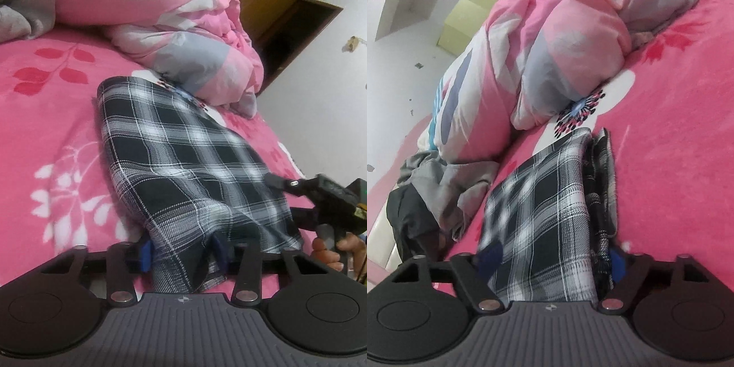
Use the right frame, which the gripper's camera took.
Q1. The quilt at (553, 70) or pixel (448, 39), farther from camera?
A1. The farther one is pixel (448, 39).

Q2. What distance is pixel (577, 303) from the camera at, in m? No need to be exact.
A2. Roughly 0.06 m.

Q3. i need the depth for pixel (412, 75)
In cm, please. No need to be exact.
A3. Estimated at 152 cm.

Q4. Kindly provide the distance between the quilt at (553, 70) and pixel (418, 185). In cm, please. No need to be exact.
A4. Straight line: 50 cm.

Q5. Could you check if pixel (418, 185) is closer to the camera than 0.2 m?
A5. no

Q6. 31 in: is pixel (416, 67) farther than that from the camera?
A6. yes

